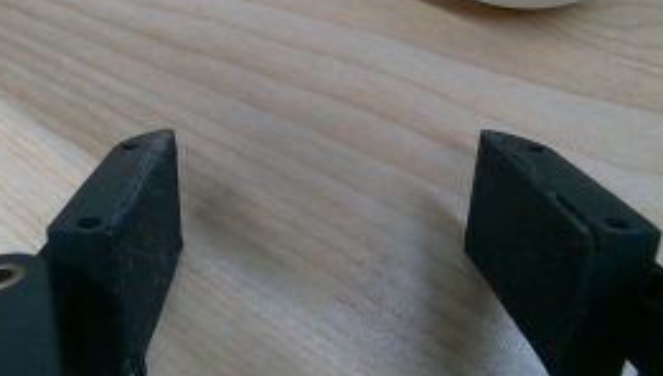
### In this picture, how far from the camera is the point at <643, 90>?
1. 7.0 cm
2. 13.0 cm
2

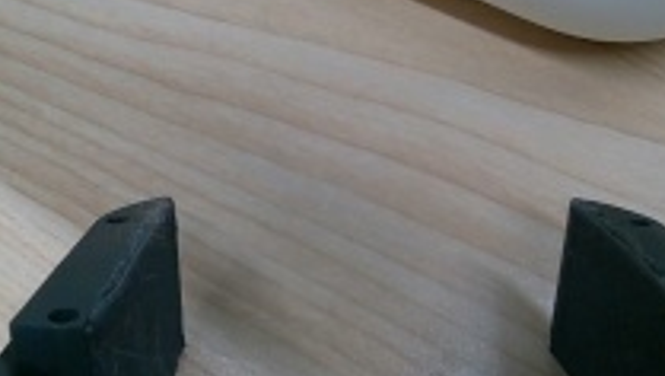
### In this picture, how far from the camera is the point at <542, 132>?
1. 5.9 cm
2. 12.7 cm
2

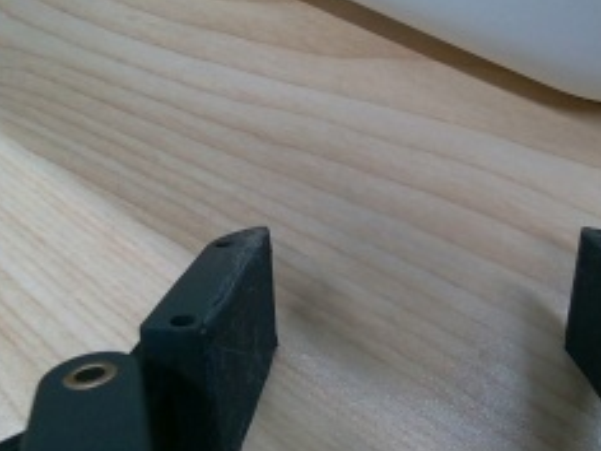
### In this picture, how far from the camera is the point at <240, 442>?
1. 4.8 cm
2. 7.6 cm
2

